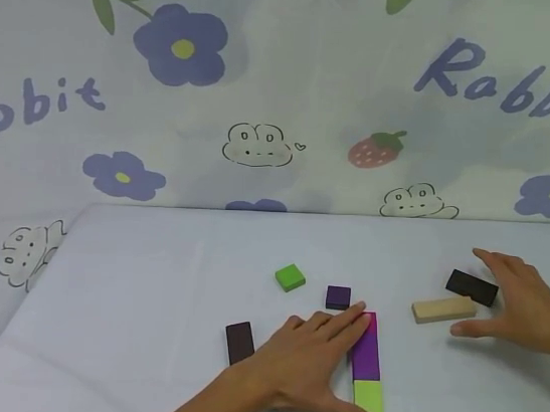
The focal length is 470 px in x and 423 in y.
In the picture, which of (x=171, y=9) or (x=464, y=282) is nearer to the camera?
(x=171, y=9)

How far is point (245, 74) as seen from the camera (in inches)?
20.63

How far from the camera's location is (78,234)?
2.416ft

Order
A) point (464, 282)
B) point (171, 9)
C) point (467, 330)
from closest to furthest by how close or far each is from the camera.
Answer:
point (171, 9), point (467, 330), point (464, 282)

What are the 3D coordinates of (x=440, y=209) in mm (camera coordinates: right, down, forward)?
(251, 5, 697)

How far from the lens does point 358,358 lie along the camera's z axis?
54.6 centimetres

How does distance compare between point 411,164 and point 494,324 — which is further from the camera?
point 411,164

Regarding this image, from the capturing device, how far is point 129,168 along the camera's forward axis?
69.7 cm

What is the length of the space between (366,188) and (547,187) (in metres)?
0.252

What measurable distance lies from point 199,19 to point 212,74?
0.071 metres

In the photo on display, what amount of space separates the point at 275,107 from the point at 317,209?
9.04 inches

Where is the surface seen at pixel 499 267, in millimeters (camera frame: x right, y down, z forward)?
(266, 81, 544)

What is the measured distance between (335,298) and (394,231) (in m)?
0.175

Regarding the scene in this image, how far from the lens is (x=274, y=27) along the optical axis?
46.9 cm

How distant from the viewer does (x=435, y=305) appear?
0.586 meters

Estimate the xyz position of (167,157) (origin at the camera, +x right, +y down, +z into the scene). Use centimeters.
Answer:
(-15.0, -7.7, 66.7)

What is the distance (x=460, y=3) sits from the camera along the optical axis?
0.430 m

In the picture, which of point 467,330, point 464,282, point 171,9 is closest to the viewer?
point 171,9

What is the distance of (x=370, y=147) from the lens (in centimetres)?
59.9

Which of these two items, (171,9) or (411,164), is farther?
(411,164)

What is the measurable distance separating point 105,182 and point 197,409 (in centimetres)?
41.8

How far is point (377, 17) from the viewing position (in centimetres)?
44.4

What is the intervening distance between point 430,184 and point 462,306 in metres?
0.186
